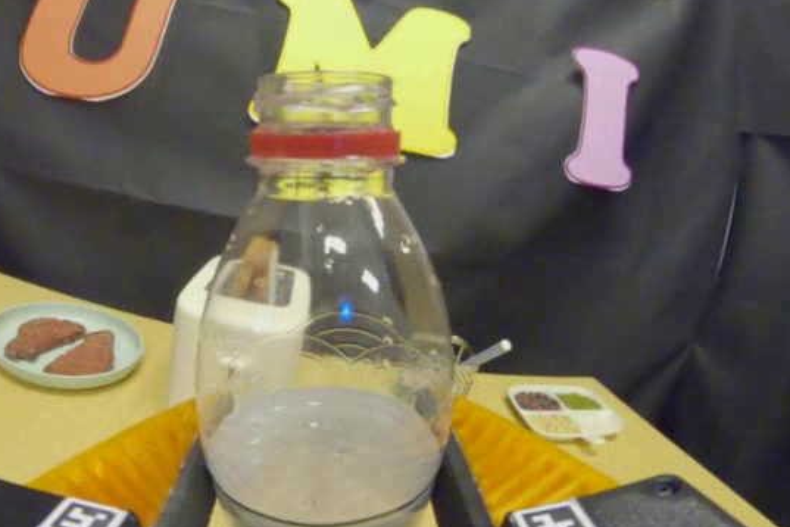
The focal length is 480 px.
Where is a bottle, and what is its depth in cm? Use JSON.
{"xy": [327, 343], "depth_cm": 8.8}
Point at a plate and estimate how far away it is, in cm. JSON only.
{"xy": [25, 368], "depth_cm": 40.3}
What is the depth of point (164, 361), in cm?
52.5
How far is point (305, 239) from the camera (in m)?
0.093
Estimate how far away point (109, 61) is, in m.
0.736
